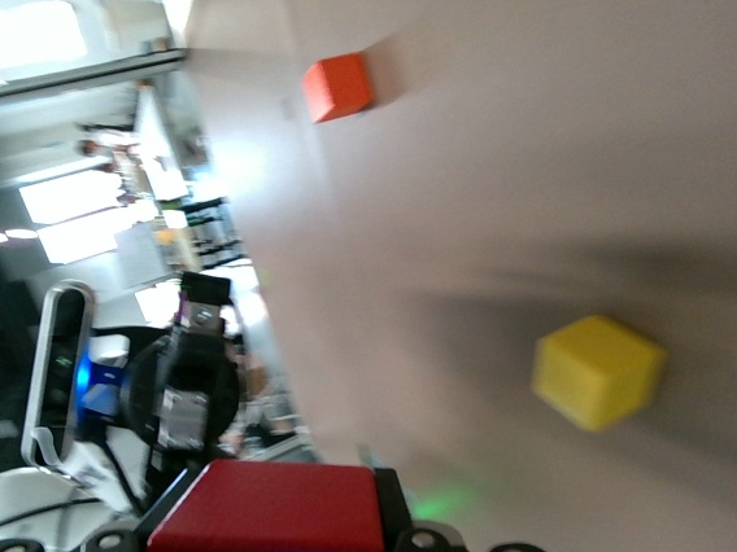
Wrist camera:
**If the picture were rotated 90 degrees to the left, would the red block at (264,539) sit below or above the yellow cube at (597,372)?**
below

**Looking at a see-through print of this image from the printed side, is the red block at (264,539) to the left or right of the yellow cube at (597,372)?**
left

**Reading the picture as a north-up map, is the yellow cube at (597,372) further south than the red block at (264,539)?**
no

